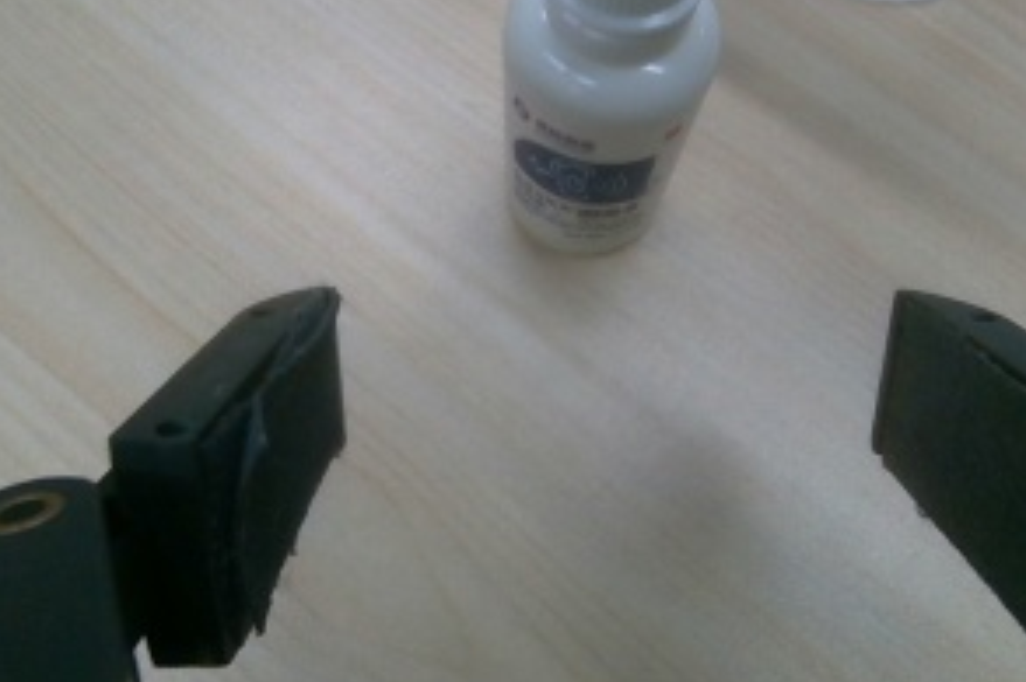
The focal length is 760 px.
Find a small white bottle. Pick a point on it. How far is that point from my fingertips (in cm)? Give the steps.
Where the fingertips would meet: pixel (598, 323), depth ≈ 11.2 cm
Small white bottle: pixel (614, 22), depth ≈ 9.1 cm
Forward = object depth - fingertip depth = 9.1 - 11.2 = -2.1 cm
Right of the fingertips ≈ 0.0 cm
Down from the fingertips ≈ -3.7 cm
Total distance = sqrt(forward^2 + right^2 + down^2) = sqrt((-2.1)^2 + 0.0^2 + (-3.7)^2) = 4.3 cm
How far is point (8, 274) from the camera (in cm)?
14.4
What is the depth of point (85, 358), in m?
0.139
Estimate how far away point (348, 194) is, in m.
0.151
